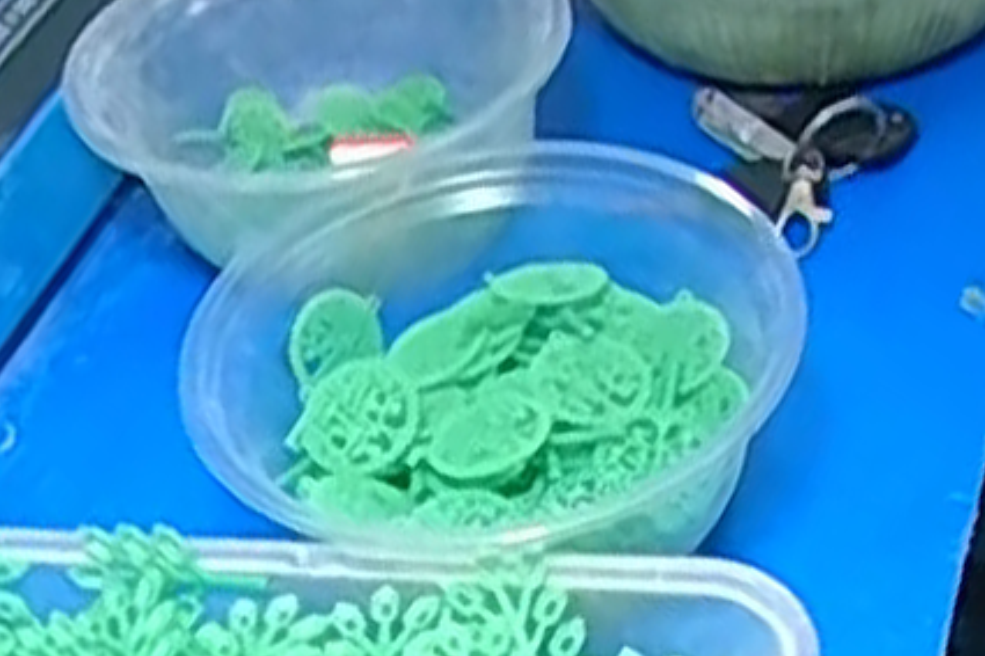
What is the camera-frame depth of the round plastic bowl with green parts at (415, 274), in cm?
42.2
